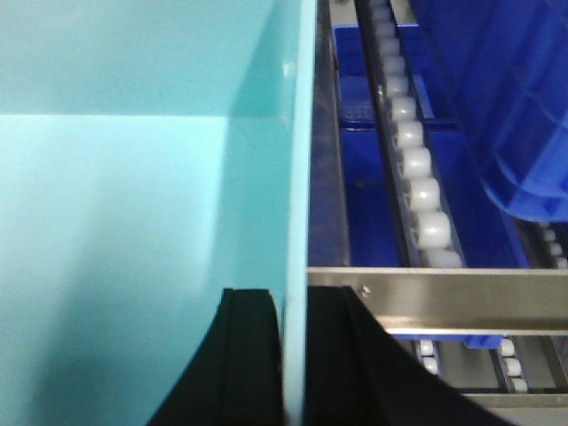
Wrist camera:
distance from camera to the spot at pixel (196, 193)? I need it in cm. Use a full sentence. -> The camera is separated from the spot at pixel (196, 193) by 21.5cm.
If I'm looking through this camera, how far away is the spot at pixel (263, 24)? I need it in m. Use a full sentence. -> The distance from the camera to the spot at pixel (263, 24) is 0.207m.
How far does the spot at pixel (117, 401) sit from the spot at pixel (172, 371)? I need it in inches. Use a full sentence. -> The spot at pixel (117, 401) lies at a distance from the spot at pixel (172, 371) of about 0.9in.
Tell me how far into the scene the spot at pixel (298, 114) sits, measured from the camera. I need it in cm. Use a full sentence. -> From where the picture was taken, the spot at pixel (298, 114) is about 12.4cm away.
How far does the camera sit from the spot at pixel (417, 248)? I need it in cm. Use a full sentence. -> The estimated depth of the spot at pixel (417, 248) from the camera is 33.0cm.
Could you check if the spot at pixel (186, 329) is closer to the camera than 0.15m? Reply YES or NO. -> NO.
